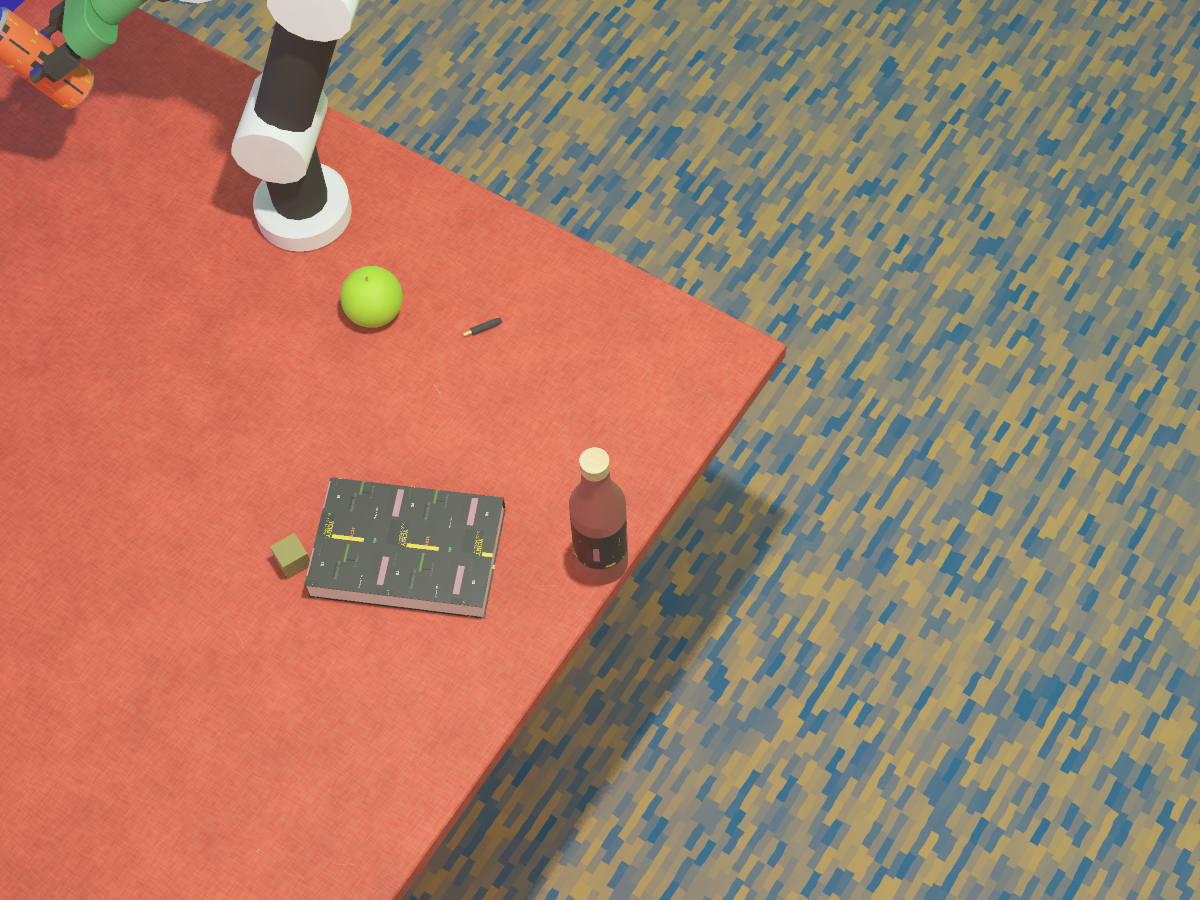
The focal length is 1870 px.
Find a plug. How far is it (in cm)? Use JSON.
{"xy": [483, 327], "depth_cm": 223.3}
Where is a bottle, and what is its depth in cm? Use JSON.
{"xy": [598, 521], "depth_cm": 194.6}
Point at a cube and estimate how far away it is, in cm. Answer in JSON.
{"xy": [290, 555], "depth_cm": 206.8}
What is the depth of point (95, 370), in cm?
223.1
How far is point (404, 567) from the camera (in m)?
2.057
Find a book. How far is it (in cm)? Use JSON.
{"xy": [406, 547], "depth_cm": 206.9}
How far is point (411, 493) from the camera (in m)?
2.102
